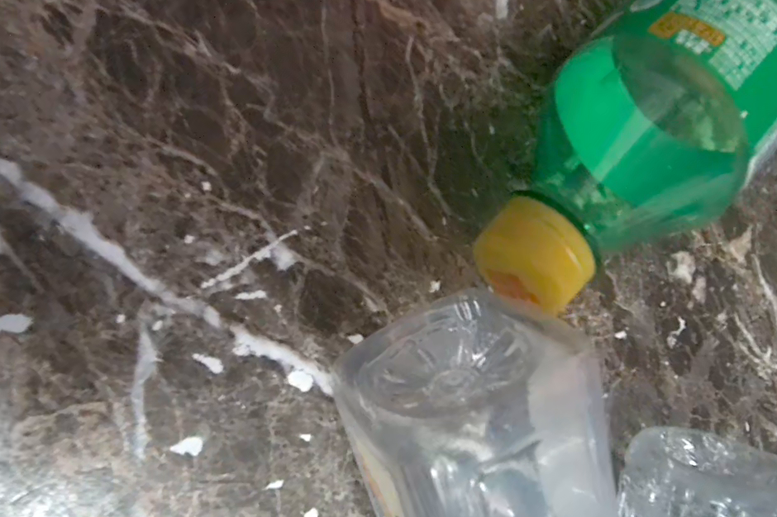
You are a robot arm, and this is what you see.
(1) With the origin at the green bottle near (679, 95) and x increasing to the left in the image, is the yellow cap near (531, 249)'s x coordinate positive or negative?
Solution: Positive
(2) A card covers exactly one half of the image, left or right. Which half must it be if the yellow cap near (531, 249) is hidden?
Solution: Right
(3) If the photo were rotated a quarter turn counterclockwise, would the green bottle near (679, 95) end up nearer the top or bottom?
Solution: Top
